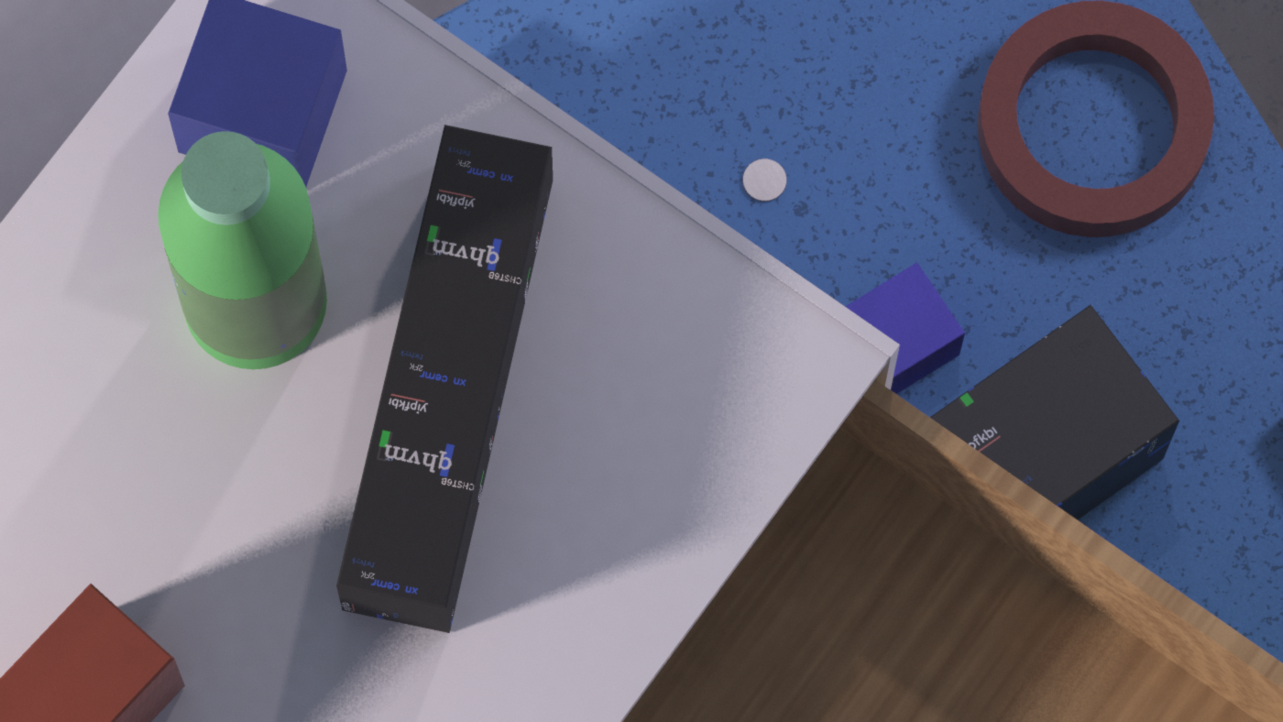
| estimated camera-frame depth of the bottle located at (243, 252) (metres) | 1.88 |
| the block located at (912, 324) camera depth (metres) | 2.47 |
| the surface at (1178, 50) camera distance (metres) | 2.52 |
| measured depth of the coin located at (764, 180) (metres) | 2.52 |
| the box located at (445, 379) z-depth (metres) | 1.96 |
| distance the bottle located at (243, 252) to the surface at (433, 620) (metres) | 0.17 |
